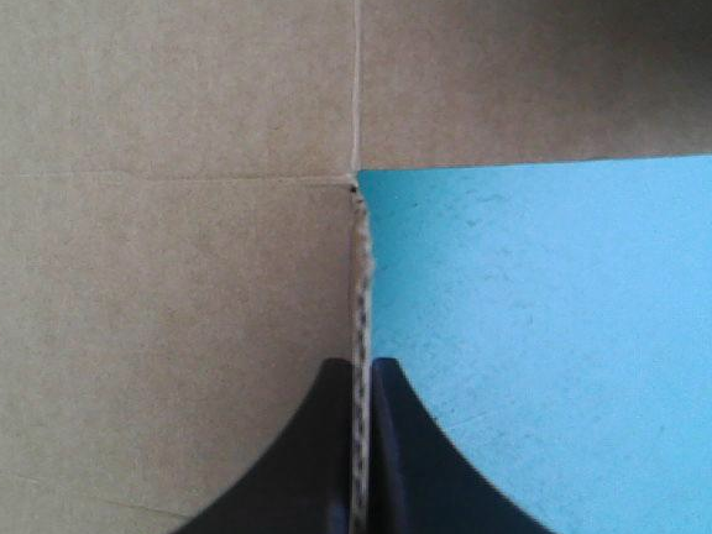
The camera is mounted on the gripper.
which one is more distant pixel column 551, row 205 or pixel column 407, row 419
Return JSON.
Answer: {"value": "pixel column 551, row 205"}
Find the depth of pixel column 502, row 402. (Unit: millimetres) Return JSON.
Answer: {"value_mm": 321}
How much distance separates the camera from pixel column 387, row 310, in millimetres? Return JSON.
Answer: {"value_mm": 324}
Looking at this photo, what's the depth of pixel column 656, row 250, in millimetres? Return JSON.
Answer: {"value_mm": 343}
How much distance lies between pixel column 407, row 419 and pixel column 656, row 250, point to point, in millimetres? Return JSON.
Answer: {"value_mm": 297}
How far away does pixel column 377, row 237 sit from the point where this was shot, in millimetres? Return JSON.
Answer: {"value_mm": 331}
